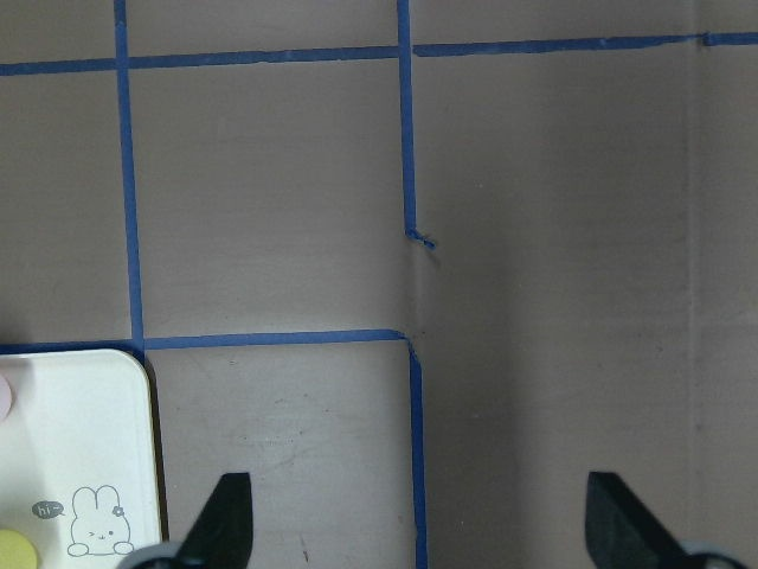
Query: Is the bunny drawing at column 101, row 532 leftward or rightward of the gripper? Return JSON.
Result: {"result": "left"}
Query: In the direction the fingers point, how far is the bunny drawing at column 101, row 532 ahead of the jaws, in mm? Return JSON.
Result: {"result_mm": 304}
